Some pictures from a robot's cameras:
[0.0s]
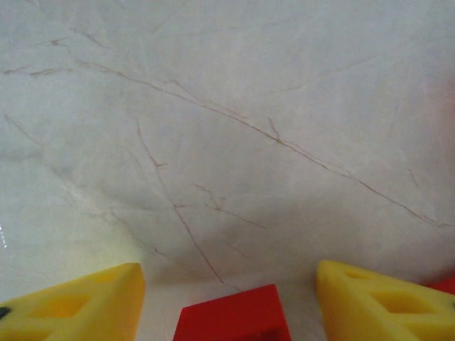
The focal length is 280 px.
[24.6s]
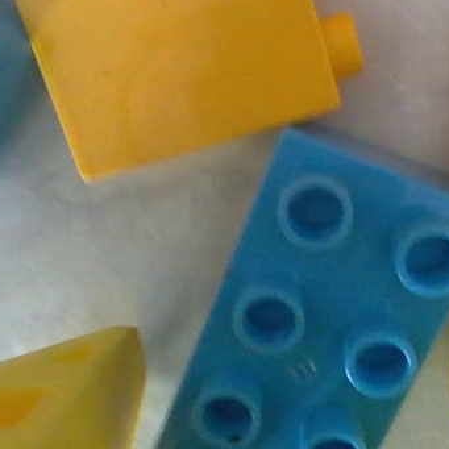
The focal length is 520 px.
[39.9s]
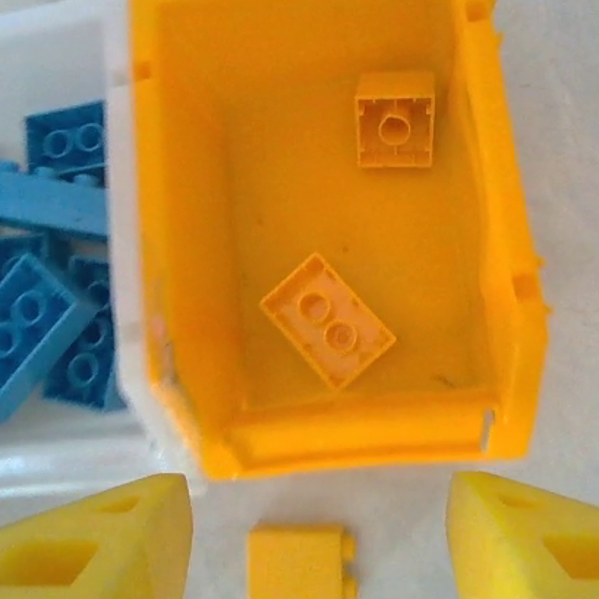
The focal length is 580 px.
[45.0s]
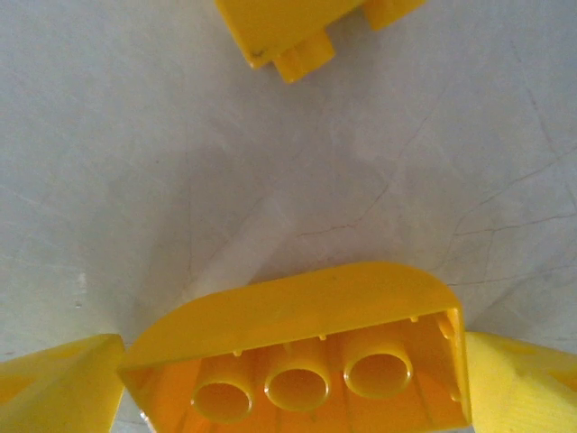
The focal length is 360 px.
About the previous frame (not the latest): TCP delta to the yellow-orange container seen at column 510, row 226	Right: 0.058 m / up: 0.014 m / forward: 0.092 m
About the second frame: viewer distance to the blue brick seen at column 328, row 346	0.073 m
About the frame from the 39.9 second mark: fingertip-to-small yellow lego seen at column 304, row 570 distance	0.155 m
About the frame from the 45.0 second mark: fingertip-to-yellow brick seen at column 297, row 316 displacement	Right: 0.001 m / up: 0.024 m / back: 0.014 m
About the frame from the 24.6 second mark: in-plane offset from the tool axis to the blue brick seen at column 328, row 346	Right: 0.004 m / up: 0.016 m
